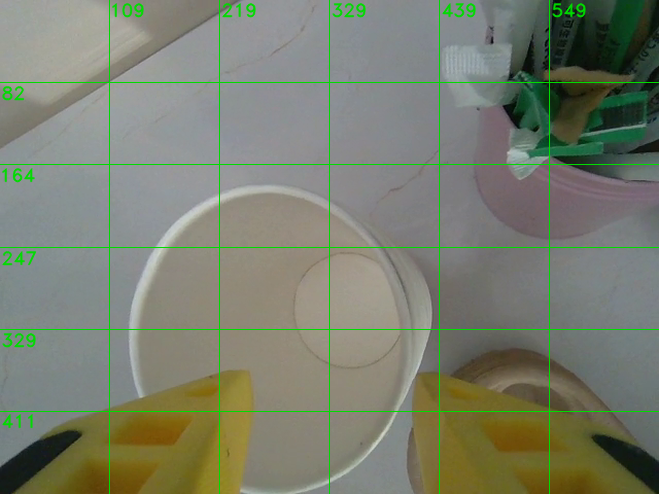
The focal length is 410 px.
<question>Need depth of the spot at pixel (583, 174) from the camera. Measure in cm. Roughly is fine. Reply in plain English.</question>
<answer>Measured from the camera, the spot at pixel (583, 174) is 14 cm away.</answer>
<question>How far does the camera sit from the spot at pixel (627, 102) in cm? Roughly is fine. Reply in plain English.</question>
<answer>The depth of the spot at pixel (627, 102) is 9 cm.</answer>
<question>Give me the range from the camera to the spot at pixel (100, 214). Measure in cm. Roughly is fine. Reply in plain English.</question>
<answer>The distance from the camera to the spot at pixel (100, 214) is 42 cm.</answer>
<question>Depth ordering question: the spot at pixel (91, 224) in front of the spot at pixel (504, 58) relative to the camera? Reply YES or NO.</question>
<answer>NO</answer>
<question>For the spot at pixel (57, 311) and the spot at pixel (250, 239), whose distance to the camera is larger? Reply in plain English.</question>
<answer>In this photo, of the spot at pixel (57, 311) and the spot at pixel (250, 239), the more distant one is the spot at pixel (57, 311).</answer>
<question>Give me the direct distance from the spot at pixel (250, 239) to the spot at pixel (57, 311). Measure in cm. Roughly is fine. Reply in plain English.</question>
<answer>Measured point to point, the spot at pixel (250, 239) and the spot at pixel (57, 311) are 37 cm apart.</answer>
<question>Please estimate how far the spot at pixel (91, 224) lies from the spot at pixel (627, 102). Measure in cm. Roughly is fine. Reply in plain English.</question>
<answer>The distance separating the spot at pixel (91, 224) and the spot at pixel (627, 102) is roughly 46 cm.</answer>
